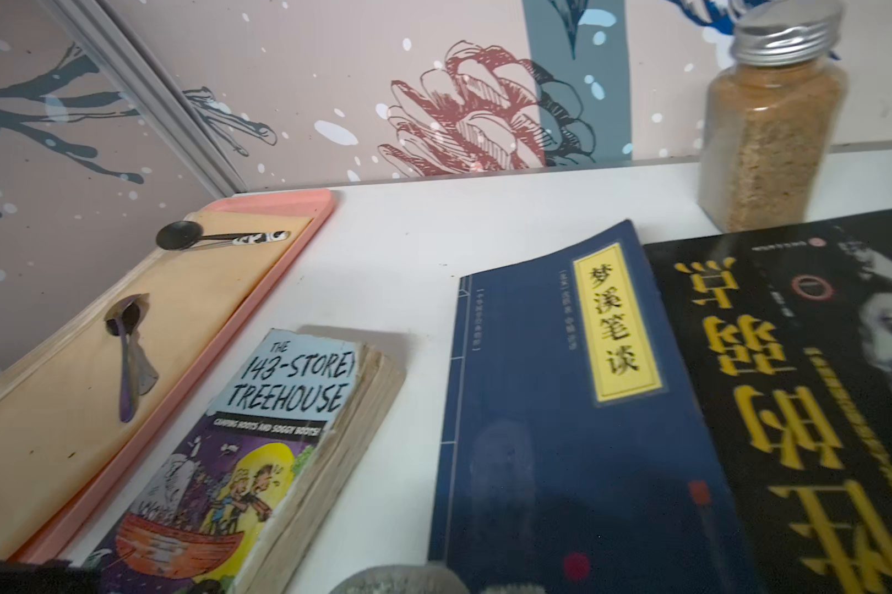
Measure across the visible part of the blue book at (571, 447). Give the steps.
Physical span ≈ 13.5 cm
Edges: (436, 495), (696, 404)
Span in pixels = √((696 - 436)² + (495 - 404)²) = 275 px
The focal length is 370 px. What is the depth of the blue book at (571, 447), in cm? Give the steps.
Depth = focal length × physical span / span in pixels = 370 × 13.5 / 275 = 18.2 cm
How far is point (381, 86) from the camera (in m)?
0.444
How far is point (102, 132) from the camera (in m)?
0.512
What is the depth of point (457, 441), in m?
0.208
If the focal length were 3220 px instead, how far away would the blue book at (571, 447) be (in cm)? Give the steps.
Depth = focal length × physical span / span in pixels = 3220 × 13.5 / 275 = 158.1 cm
